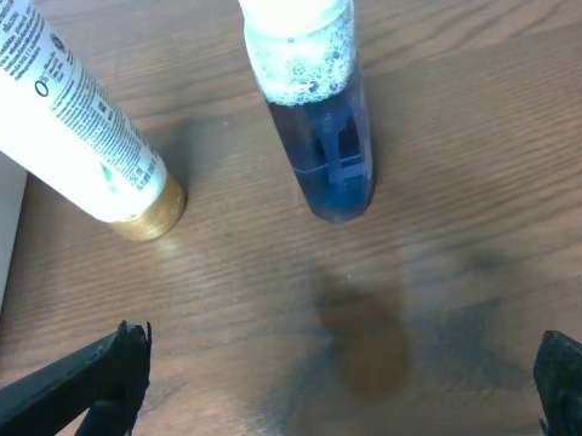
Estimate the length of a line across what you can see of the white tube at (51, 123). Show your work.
True size ≈ 4.8 cm
Endpoints: (11, 158), (98, 85)
Apparent size = sqrt((98 - 11)^2 + (158 - 85)^2) = 114 px
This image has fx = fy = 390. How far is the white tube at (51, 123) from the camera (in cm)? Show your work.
Distance = focal length * true size / apparent size = 390 * 4.8 / 114 = 16.4 cm
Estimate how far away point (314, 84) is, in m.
0.143
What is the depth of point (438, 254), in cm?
20.6
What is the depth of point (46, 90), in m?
0.155
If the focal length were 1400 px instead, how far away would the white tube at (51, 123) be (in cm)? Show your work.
Distance = focal length * true size / apparent size = 1400 * 4.8 / 114 = 58.9 cm
